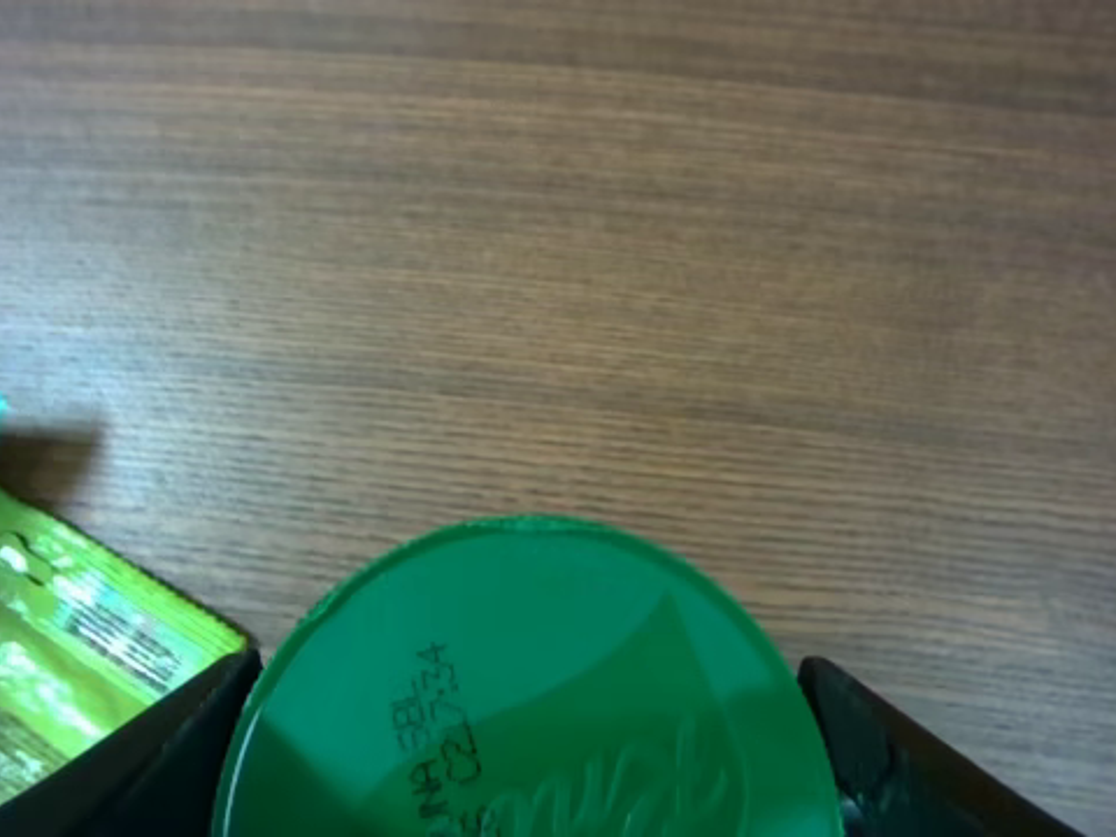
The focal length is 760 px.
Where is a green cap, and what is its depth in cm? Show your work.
Pixel: (528, 687)
Opposite edges: (266, 676), (791, 676)
Span in pixels = 791 - 266 = 525 px
True span ≈ 5.2 cm
Depth = focal length · true span / span in pixels = 760 · 5.2 / 525 = 7.5 cm
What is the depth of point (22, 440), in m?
0.201
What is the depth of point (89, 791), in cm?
6.0
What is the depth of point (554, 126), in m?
0.218
